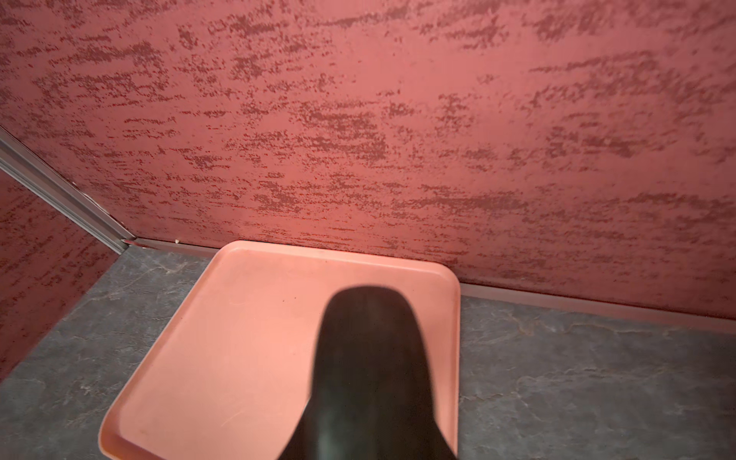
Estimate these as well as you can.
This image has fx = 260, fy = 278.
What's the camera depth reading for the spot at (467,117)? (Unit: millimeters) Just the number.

194

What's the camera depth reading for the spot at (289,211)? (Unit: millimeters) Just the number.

344

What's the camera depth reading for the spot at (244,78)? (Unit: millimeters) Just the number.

219

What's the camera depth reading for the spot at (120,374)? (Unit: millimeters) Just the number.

339

